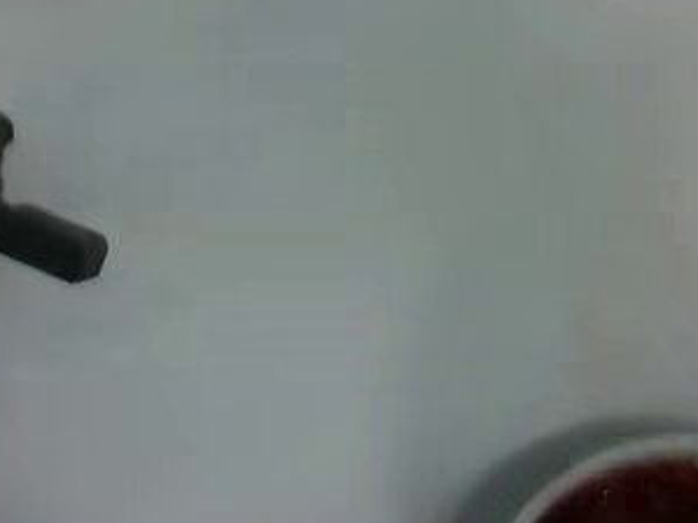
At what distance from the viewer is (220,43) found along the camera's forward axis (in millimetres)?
345

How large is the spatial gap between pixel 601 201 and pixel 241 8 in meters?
0.100

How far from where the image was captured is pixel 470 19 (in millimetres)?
344

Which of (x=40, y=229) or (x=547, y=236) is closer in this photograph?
(x=40, y=229)

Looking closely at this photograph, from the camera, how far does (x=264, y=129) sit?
1.118 feet

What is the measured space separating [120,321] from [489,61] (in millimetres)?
108

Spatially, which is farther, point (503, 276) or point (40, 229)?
point (503, 276)

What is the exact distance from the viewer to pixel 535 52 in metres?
0.342

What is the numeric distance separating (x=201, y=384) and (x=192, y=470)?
2.0 cm

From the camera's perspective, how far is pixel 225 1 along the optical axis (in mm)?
347

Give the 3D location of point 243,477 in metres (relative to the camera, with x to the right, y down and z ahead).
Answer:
(-0.024, 0.049, 0.325)

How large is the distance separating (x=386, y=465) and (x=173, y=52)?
0.112m

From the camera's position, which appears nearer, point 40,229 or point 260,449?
point 40,229

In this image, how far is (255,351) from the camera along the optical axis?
33.1cm

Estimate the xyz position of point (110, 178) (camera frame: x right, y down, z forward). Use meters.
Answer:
(-0.057, -0.020, 0.340)

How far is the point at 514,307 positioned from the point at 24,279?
0.379 ft

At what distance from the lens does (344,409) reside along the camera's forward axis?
1.075 ft

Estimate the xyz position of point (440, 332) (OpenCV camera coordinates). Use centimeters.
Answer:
(2.1, 1.7, 33.0)

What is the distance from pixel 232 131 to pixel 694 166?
0.365ft

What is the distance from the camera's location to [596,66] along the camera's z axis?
1.119ft

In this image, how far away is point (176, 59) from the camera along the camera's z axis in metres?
0.345
